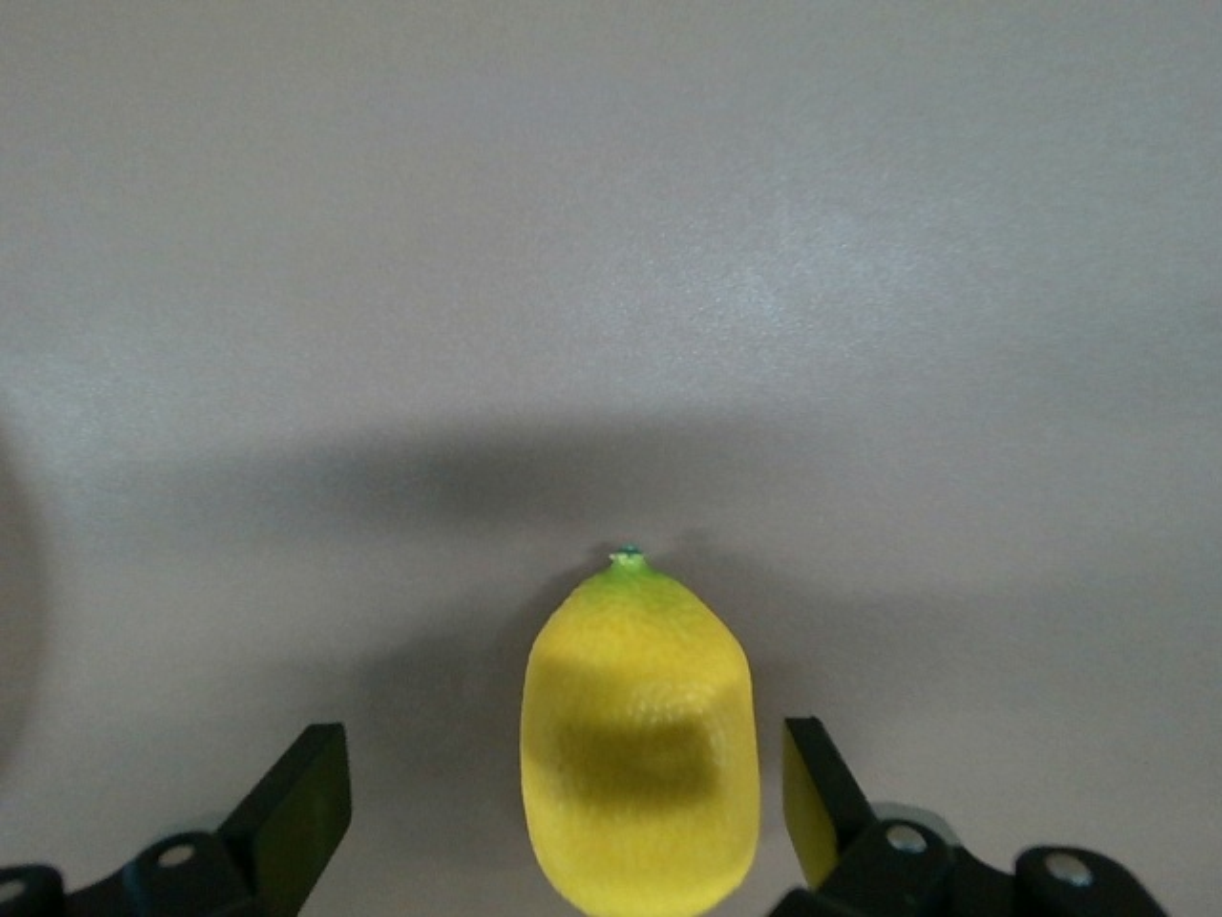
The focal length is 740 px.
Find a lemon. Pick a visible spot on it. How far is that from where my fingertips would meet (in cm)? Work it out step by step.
Where the fingertips would meet: at (566, 730), depth ≈ 16.4 cm
Lemon: at (638, 717), depth ≈ 16.2 cm
Forward = object depth - fingertip depth = 16.2 - 16.4 = -0.2 cm
Right of the fingertips ≈ 1.6 cm
Down from the fingertips ≈ -0.3 cm
Total distance = sqrt(forward^2 + right^2 + down^2) = sqrt((-0.2)^2 + 1.6^2 + (-0.3)^2) = 1.6 cm
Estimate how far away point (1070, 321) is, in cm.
19.8
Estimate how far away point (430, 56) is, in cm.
20.0
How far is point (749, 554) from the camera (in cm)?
21.0
